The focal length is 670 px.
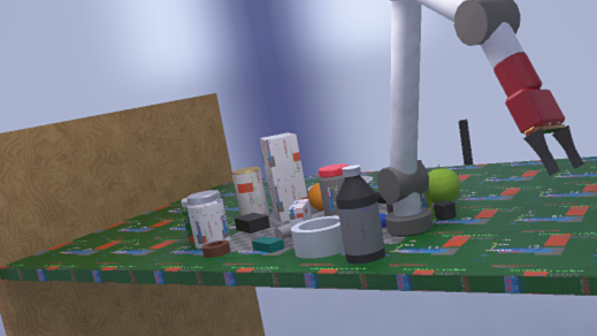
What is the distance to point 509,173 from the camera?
1.59m

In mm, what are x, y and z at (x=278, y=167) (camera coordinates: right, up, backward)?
(-42, 1, -1497)

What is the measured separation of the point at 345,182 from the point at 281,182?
0.41 metres

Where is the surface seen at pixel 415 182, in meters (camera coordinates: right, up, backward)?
(0.213, -0.026, -1.204)

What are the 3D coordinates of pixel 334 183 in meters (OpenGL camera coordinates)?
(0.070, -0.031, -1.323)

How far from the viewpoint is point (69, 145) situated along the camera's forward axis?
5.761 feet

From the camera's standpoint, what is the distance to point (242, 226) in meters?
1.48

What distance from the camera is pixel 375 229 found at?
1099 mm

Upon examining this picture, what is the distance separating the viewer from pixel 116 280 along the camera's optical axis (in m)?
1.38

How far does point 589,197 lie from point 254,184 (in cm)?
72.1

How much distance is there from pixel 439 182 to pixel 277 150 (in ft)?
1.20

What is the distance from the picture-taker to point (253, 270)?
1.18m

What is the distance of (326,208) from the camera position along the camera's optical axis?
134.7cm

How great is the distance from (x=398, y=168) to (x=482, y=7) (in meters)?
0.36

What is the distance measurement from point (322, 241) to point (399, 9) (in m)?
0.41

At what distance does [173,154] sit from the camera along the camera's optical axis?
6.708 feet

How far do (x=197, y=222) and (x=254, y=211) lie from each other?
196 millimetres

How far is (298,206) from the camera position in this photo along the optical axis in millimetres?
1284
